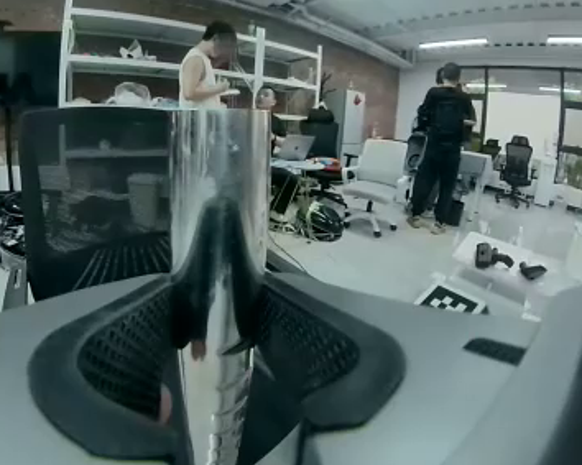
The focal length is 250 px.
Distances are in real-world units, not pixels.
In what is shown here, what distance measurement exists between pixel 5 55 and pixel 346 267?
3.544 metres

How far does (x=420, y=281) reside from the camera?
2.030 metres

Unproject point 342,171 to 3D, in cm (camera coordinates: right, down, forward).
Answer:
(59.0, -64.8, 280.1)

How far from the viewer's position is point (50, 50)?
113.4 cm

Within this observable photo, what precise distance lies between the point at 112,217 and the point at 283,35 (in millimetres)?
4146

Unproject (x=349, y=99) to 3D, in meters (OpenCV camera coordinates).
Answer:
(1.097, -2.164, 3.937)

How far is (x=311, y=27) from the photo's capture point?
3.422 meters

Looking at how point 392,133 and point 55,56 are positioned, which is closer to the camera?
point 55,56

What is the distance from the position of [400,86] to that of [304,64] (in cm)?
382.1

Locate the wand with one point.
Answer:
[221,278]

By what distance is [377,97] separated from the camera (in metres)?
5.500

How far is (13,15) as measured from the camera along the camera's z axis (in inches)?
33.39

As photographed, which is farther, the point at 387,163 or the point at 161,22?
the point at 387,163

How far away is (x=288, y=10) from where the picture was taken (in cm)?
296.2

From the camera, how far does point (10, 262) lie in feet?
3.164

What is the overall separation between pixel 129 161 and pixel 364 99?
15.321ft

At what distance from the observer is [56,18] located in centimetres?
119.6

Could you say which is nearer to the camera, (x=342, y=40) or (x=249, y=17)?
(x=249, y=17)
